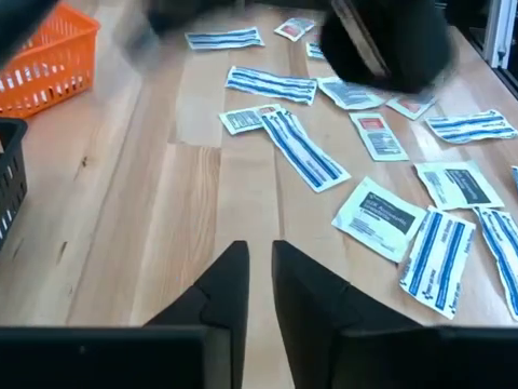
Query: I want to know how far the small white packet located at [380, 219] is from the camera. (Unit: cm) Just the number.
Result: 25.4
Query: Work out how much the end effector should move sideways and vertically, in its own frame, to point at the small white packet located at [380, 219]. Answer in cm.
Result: right by 9.9, down by 4.6
